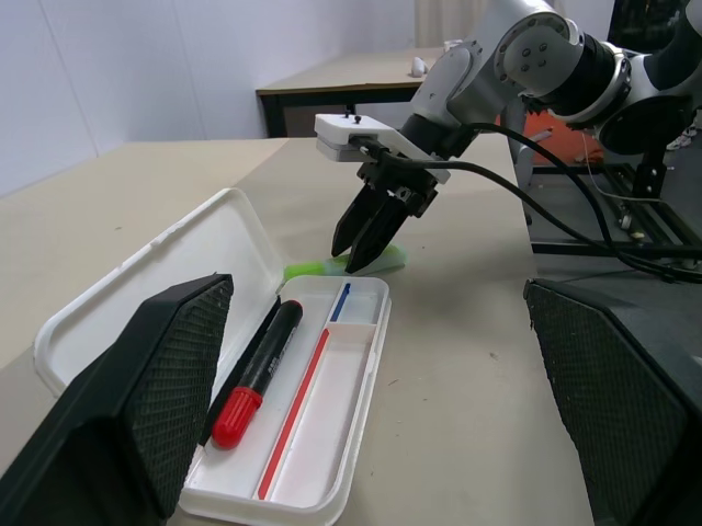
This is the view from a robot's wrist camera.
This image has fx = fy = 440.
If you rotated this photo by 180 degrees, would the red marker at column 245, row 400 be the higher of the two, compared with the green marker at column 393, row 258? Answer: yes
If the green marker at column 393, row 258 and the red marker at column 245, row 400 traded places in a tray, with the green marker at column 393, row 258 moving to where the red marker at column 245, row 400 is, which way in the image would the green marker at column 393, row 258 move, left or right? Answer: left
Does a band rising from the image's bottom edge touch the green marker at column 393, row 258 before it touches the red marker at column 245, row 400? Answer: no
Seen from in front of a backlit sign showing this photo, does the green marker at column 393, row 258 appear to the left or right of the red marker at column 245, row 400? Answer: right
